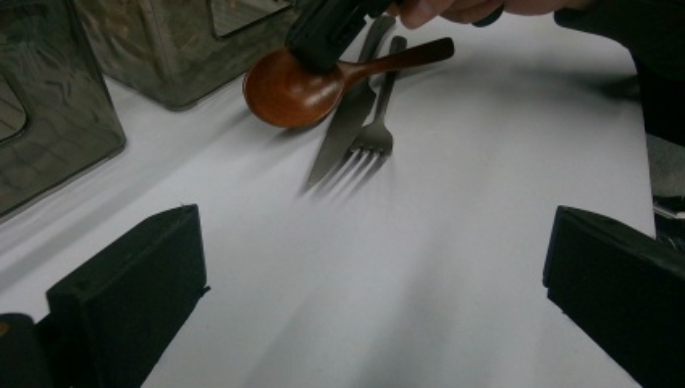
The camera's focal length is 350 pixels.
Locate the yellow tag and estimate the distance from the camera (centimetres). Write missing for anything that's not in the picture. missing
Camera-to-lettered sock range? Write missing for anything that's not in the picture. missing
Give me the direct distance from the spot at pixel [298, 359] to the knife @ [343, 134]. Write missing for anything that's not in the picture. 12.4 centimeters.
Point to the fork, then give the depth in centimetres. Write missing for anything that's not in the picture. [375, 134], 21.2 centimeters
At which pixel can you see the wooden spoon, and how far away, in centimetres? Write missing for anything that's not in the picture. [299, 88], 20.0 centimeters
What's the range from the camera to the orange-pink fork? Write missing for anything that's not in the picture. missing
